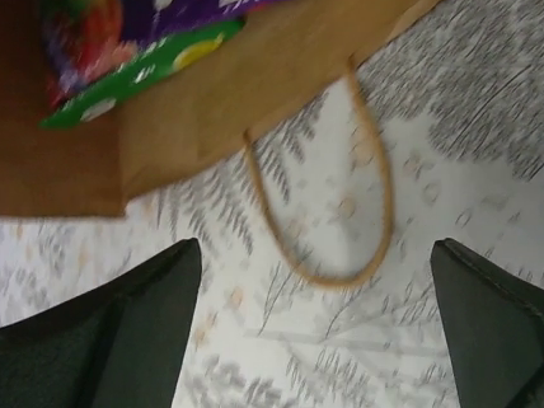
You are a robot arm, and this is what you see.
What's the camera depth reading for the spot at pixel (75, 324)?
8.8 cm
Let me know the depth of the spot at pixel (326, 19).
21.7 cm
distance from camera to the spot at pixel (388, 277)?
19.3 cm
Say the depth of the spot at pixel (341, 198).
21.2 cm
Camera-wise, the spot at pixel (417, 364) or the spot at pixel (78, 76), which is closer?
the spot at pixel (417, 364)
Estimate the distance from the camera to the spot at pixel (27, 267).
52.5 cm
